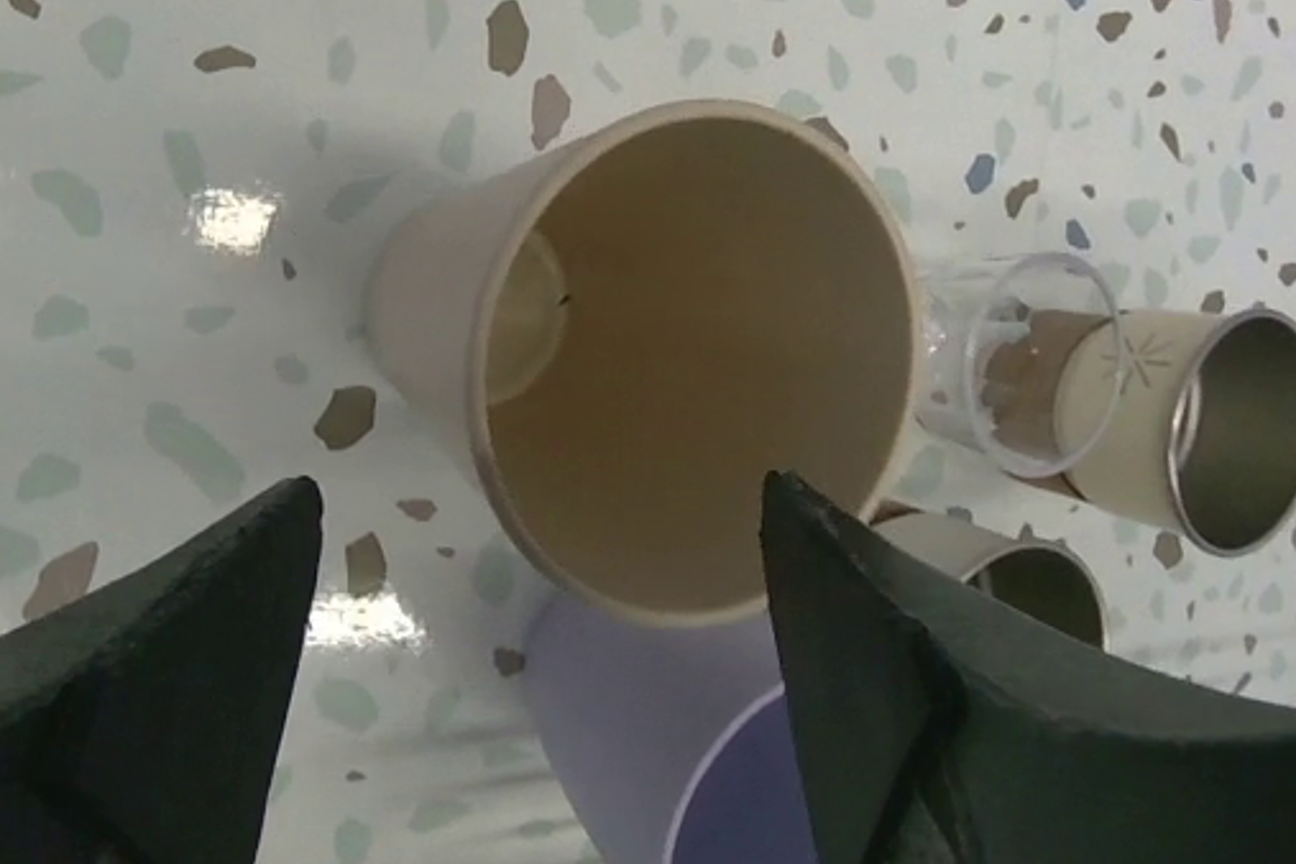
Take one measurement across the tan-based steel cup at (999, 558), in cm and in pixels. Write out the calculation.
Actual size ~ 6.1 cm
Endpoints: (907, 512), (1106, 611)
Size in pixels = sqrt((1106 - 907)**2 + (611 - 512)**2) = 222 px
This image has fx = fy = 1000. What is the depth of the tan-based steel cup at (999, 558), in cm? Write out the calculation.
Depth = focal length * actual size / size in pixels = 1000 * 6.1 / 222 = 27.5 cm
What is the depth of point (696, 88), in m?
0.30
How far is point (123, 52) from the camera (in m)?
0.23
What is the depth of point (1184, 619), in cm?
43.5
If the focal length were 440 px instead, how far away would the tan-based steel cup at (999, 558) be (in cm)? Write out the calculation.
Depth = focal length * actual size / size in pixels = 440 * 6.1 / 222 = 12.1 cm
